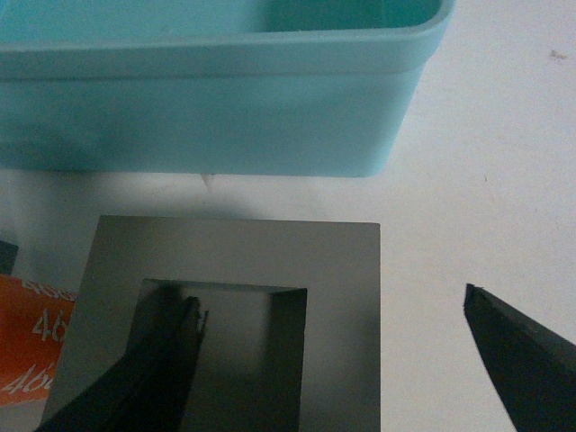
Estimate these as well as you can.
- What does the arm have to do, in the gripper's frame, to bring its fingertips to the square-recess cube near (342, 270)?
- 7 millimetres to the right, 7 millimetres up, 5 millimetres forward
